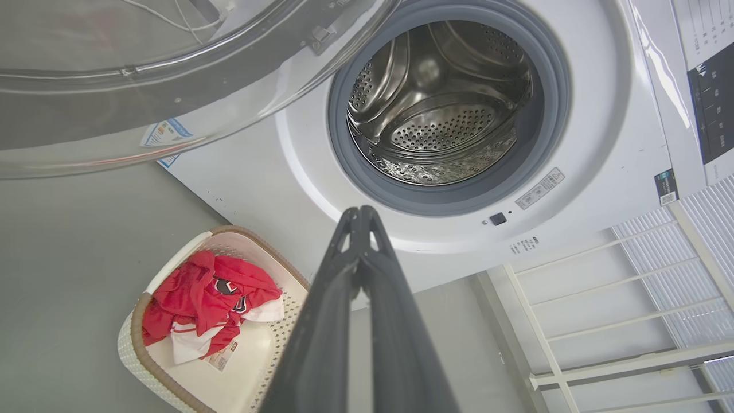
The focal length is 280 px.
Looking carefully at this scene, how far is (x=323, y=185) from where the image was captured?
513 millimetres

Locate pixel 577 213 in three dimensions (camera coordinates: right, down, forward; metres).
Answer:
(0.344, 0.022, 0.445)

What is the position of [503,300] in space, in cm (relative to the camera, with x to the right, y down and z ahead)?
(91.6, 67.1, 184.1)

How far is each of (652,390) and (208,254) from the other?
2045 mm

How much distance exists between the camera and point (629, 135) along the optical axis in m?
0.367

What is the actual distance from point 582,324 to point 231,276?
1.860m

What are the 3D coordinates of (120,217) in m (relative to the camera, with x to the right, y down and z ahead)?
(-0.416, 0.031, 0.468)

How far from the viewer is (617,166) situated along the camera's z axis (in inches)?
15.45

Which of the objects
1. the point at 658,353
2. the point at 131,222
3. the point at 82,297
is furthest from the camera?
the point at 658,353

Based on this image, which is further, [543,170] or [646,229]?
[646,229]

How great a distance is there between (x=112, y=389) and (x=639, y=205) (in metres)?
0.824

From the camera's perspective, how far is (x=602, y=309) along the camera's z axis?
4.784 feet

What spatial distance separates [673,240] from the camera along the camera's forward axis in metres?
1.233

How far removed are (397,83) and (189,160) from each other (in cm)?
53.0

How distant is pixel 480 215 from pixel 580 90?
0.238 m

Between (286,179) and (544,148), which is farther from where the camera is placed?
(286,179)

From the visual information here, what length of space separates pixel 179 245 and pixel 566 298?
1.879m

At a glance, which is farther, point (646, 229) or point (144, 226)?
point (646, 229)

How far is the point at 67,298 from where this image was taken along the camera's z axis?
373 millimetres

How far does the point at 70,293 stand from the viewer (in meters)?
0.378

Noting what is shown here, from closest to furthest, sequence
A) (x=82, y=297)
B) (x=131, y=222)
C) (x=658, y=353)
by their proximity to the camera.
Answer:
1. (x=82, y=297)
2. (x=131, y=222)
3. (x=658, y=353)

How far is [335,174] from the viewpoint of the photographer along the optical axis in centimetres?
49.8

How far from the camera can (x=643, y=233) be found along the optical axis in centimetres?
132.6
